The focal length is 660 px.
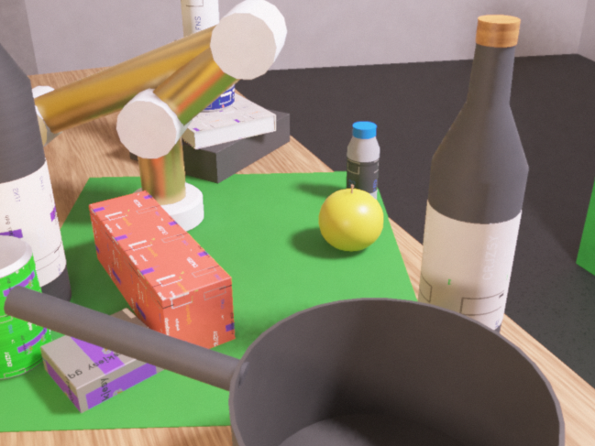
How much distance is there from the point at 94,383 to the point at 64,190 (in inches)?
17.79

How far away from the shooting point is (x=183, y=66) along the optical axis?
733 millimetres

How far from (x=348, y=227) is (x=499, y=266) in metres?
0.220

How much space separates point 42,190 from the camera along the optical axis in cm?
61.5

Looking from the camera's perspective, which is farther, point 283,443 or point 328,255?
point 328,255

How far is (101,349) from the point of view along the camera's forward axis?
0.578m

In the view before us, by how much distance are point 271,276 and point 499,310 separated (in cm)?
25.6

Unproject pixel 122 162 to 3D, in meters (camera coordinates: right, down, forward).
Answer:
(-0.271, -0.094, 1.012)

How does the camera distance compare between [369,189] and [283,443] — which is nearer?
[283,443]

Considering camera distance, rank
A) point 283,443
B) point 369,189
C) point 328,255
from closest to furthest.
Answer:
point 283,443, point 328,255, point 369,189

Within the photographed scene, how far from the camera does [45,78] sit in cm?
141.9

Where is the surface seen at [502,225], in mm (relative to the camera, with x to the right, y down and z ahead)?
(163, 2, 527)

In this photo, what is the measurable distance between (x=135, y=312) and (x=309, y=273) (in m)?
0.193

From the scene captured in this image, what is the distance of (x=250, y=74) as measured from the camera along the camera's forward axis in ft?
2.297

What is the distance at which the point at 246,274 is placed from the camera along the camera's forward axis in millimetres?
733

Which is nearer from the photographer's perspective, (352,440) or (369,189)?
(352,440)

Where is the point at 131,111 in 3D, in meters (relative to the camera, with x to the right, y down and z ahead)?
(-0.187, -0.126, 0.737)

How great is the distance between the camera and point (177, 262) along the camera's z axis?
62.1cm

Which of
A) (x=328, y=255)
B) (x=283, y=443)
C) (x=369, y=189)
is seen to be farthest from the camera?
(x=369, y=189)

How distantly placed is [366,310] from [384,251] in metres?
0.286

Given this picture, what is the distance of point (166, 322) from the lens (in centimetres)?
58.0

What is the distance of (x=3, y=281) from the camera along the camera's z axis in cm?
53.9

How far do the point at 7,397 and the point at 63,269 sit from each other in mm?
146
